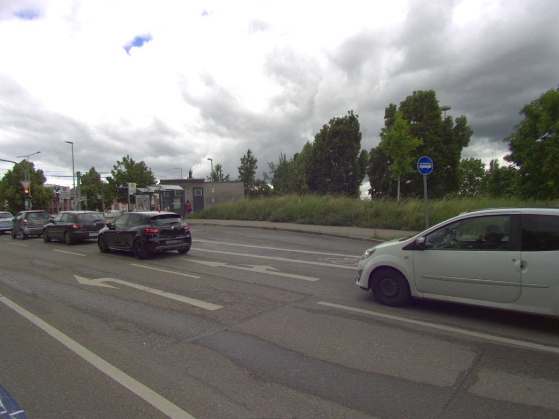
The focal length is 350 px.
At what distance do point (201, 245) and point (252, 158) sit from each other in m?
19.7

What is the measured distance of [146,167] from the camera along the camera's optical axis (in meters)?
43.0

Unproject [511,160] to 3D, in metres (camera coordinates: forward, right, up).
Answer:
(21.37, 13.79, 2.85)

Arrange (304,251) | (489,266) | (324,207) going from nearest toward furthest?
(489,266), (304,251), (324,207)

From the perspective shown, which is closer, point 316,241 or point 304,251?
point 304,251

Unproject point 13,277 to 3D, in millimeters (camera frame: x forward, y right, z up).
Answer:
(8072, -6365, -1567)

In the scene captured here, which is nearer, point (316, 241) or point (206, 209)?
point (316, 241)

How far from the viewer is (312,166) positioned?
34.0 meters

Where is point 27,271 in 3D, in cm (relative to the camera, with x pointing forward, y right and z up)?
(894, -666, -158)

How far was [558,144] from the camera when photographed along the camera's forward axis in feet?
57.7

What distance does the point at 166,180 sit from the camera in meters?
33.4

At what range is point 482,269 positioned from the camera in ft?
14.7

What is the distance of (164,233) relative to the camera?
10.4 metres

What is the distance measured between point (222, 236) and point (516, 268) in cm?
1366

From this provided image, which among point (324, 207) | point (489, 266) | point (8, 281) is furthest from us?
point (324, 207)

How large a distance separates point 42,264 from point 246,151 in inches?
952

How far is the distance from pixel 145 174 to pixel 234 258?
33.2 m

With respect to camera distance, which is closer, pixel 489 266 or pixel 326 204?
pixel 489 266

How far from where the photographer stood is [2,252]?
13.4m

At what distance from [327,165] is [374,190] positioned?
6489 mm

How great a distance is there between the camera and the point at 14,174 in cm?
7157

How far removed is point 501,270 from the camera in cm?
436

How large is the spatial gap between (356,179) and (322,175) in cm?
443
